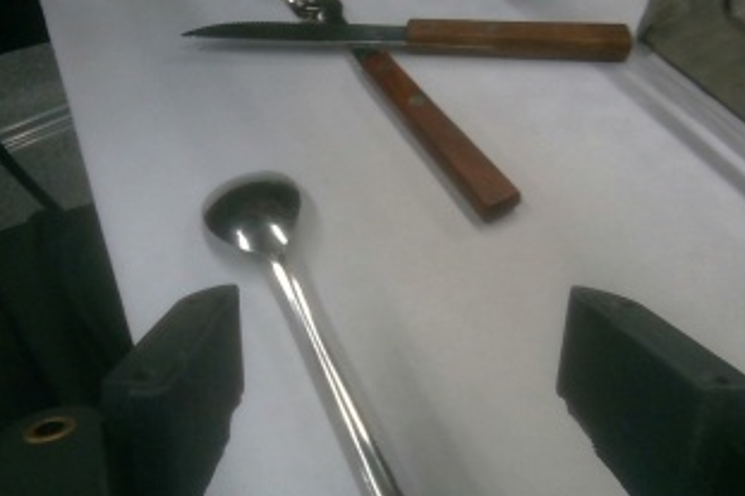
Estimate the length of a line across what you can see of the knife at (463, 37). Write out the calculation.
True size ≈ 20.0 cm
Edges: (195, 29), (631, 43)
Size in the image = √((631 - 195)² + (43 - 29)²) = 436 px
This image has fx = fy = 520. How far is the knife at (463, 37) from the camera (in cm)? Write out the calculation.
Distance = focal length × true size / size in the image = 520 × 20.0 / 436 = 23.9 cm
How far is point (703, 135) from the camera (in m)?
0.204
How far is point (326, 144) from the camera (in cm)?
21.8
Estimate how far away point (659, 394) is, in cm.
7.3
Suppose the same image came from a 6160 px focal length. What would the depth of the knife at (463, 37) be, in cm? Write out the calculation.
Distance = focal length × true size / size in the image = 6160 × 20.0 / 436 = 282.6 cm
